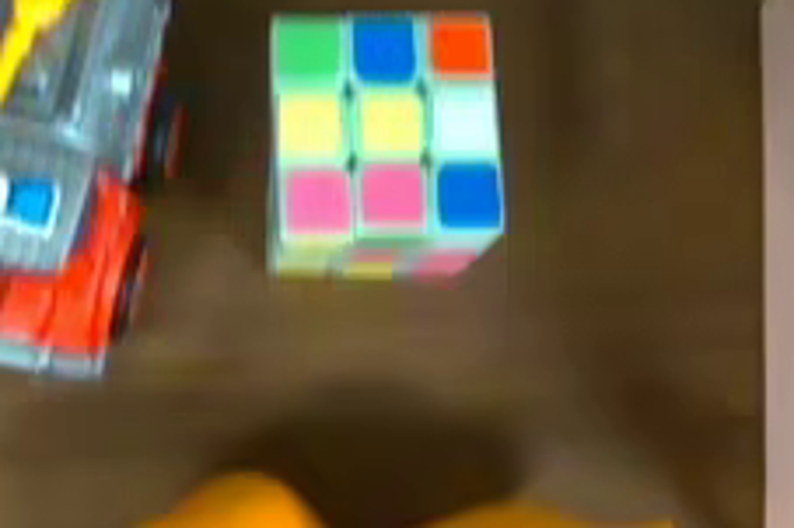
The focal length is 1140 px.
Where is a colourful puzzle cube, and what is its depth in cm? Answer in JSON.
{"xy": [386, 201], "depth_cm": 27.9}
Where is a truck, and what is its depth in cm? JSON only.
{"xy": [43, 152], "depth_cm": 26.2}
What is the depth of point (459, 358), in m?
0.33
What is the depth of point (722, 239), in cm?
34.7
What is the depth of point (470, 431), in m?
0.33
